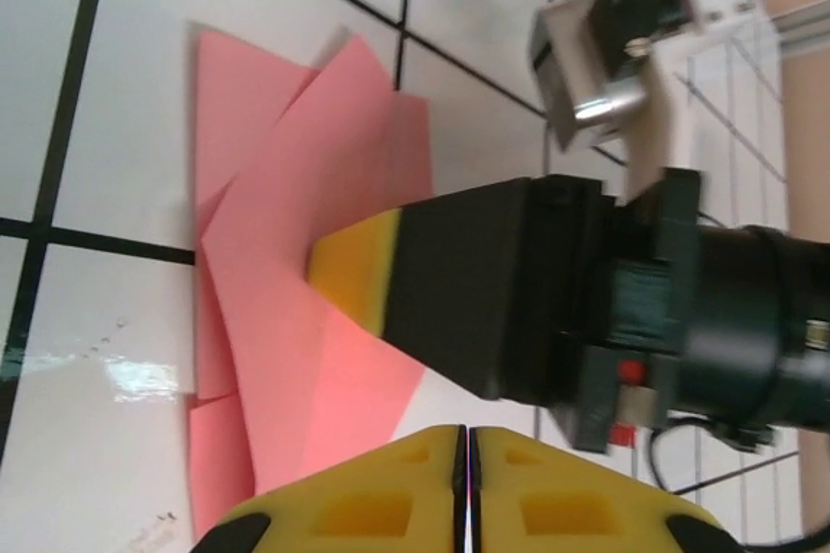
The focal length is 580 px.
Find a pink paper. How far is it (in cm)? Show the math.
Position in the image: (220, 458)
Opposite edges: (189, 470), (251, 463)
Size in pixels = sqrt((251 - 189)^2 + (470 - 463)^2) = 62 px
Actual size ≈ 1.6 cm
Distance from the camera = focal length * actual size / size in pixels = 580 * 1.6 / 62 = 15.0 cm
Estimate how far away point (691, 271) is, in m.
0.126
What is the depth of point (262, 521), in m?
0.064
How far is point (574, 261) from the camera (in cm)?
14.2
